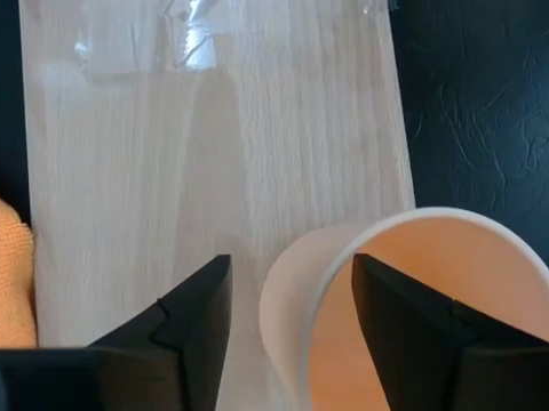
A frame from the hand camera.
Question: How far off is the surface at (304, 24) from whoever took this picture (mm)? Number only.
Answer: 219

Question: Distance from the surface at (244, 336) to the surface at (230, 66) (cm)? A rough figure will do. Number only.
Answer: 15

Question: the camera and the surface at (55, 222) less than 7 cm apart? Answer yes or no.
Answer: no

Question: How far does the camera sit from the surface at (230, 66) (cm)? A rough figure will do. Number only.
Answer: 21

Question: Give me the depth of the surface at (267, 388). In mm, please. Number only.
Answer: 185

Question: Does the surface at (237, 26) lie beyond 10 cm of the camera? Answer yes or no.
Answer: yes

